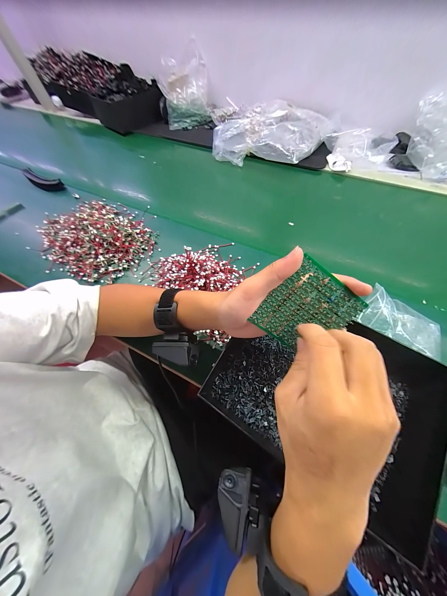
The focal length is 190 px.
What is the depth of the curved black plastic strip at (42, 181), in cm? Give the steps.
Edges: (22, 173), (65, 188)
Physical size ≈ 13.5 cm
Apparent size = √((65 - 22)² + (188 - 173)²) = 46 px
Distance from the camera = focal length × physical size / apparent size = 190 × 13.5 / 46 = 55.8 cm
